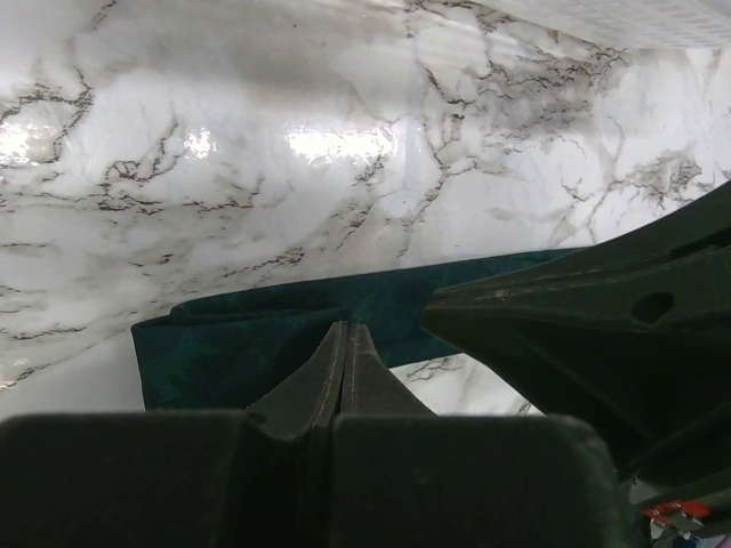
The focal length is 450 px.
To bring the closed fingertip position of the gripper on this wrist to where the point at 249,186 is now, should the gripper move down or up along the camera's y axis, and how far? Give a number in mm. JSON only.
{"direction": "up", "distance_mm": 51}

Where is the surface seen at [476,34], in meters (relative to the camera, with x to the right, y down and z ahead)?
(0.050, -0.112, 0.204)

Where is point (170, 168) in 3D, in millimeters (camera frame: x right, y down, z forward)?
(-63, -35, 141)

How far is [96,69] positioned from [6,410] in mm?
101

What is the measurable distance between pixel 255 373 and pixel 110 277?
54mm

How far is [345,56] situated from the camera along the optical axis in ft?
0.56

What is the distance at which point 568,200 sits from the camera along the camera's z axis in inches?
10.19

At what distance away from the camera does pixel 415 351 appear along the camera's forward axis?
199mm

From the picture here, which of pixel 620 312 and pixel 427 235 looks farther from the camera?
pixel 427 235

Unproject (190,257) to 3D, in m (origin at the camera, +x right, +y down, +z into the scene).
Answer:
(-0.059, -0.007, 0.148)

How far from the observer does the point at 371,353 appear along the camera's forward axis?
4.53 inches

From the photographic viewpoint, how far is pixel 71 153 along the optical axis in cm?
12.7

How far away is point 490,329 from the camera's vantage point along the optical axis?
0.14 metres

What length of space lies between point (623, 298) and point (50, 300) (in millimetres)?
155

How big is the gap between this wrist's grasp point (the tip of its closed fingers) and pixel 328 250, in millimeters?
42

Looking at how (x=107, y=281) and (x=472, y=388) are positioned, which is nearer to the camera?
(x=107, y=281)

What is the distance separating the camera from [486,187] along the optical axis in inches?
8.67

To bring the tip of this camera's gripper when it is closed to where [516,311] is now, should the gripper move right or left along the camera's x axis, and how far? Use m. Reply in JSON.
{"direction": "right", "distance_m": 0.049}

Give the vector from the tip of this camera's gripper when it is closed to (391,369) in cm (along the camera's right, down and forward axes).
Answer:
(1.7, 2.2, 5.4)

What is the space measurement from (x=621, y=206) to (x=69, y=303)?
1.010ft

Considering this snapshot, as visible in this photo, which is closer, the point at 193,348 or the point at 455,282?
the point at 193,348

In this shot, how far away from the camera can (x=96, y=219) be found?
13.2 centimetres

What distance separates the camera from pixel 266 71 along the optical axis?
0.15 m

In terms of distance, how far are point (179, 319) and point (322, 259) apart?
0.189ft

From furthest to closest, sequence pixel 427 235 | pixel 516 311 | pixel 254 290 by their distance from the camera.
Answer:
pixel 427 235 > pixel 254 290 > pixel 516 311

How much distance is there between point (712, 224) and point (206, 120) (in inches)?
5.67

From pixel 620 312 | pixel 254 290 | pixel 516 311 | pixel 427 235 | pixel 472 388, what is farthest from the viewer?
pixel 472 388
